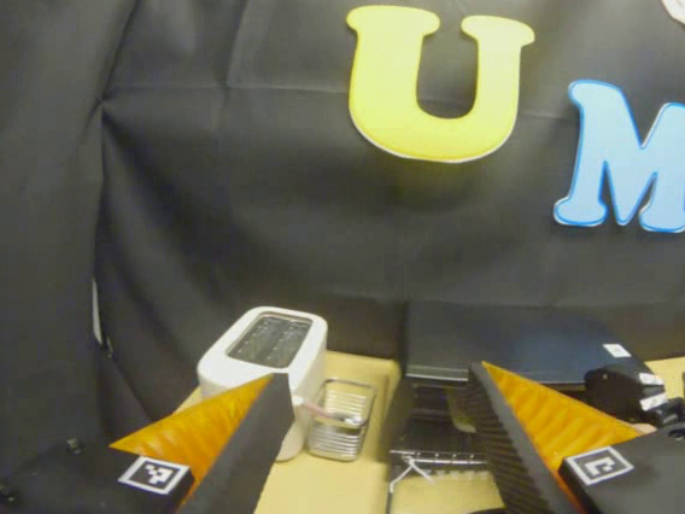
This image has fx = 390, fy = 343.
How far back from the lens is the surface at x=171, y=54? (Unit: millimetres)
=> 642 millimetres, roughly.
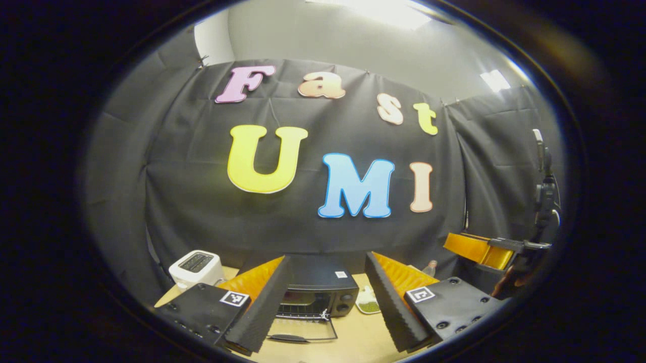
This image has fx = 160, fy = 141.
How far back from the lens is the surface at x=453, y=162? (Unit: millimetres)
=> 852 millimetres, roughly.
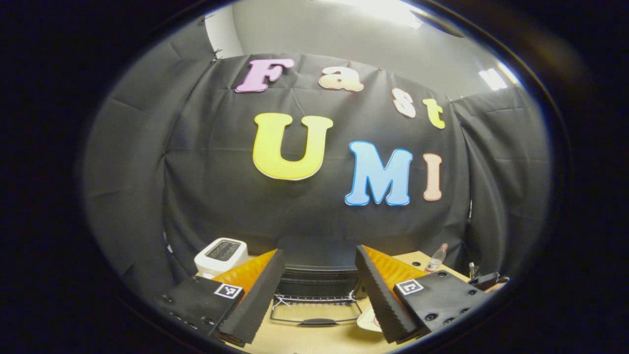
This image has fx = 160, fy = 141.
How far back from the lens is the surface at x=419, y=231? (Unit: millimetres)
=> 772 millimetres, roughly.
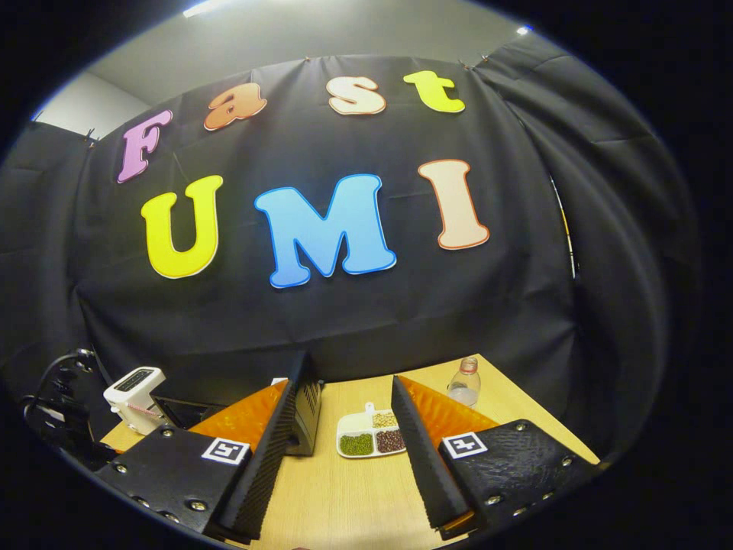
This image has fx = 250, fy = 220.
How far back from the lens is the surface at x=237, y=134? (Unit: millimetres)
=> 543 millimetres, roughly.
